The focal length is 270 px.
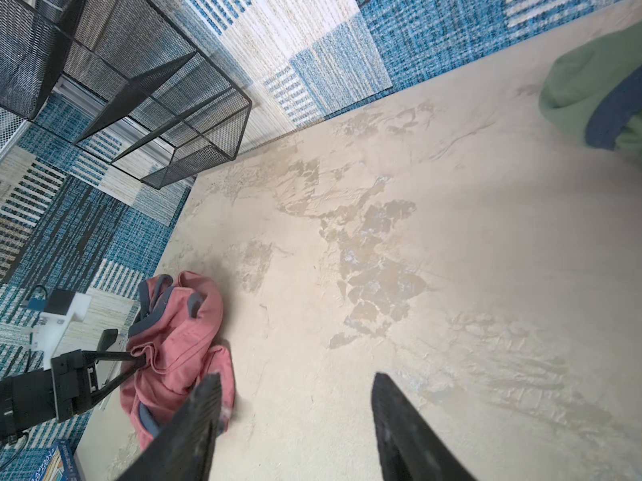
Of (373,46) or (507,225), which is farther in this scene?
(373,46)

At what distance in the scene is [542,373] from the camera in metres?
0.200

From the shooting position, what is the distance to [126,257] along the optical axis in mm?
673

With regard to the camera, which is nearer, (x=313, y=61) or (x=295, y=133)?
(x=313, y=61)

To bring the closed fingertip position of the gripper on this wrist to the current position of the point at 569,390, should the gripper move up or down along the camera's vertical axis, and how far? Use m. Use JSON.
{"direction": "down", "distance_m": 0.041}

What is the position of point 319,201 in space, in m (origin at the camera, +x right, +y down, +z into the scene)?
(-0.004, -0.055, 0.402)

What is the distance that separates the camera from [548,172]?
250 mm

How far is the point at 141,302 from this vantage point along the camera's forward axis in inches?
16.67

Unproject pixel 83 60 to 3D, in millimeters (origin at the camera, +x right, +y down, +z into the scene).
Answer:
(-462, -328, 480)

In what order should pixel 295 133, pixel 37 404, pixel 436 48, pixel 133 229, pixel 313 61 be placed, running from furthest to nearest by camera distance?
1. pixel 133 229
2. pixel 295 133
3. pixel 313 61
4. pixel 436 48
5. pixel 37 404

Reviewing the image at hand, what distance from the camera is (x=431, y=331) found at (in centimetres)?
24.8

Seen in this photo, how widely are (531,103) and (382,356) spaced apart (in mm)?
272

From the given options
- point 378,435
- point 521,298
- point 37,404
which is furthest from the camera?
point 37,404

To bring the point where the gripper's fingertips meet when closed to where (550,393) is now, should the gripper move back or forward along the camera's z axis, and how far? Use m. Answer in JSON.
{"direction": "forward", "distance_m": 0.100}

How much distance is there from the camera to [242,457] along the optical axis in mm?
301

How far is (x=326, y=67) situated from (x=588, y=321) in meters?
0.414

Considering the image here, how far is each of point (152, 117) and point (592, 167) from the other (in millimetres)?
740

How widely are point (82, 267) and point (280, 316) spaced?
0.571 m

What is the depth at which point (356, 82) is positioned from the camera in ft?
1.424

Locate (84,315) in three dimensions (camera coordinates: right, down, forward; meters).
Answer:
(-0.318, 0.094, 0.334)

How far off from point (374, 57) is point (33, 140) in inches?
28.36

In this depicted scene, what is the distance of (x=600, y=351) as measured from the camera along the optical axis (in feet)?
0.625

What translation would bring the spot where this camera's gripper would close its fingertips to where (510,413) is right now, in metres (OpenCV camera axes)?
(0.139, 0.062, 0.106)

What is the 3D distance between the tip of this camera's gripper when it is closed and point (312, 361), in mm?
221

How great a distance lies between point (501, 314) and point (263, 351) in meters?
0.260

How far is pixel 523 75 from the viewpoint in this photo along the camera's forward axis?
0.300m

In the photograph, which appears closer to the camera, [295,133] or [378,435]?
[378,435]
